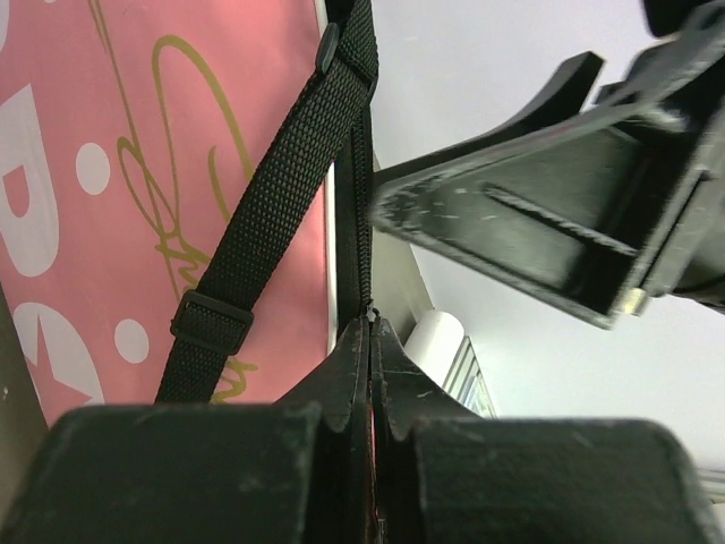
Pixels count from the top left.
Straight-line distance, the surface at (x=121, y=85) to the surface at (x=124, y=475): 7.0 in.
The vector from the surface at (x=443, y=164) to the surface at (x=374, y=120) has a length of 21.6 in.
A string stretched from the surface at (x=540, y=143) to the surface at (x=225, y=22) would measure 4.2 in.
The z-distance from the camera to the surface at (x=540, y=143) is 5.2 in.
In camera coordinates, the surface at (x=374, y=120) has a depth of 25.6 in.
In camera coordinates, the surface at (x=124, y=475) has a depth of 1.2 in.
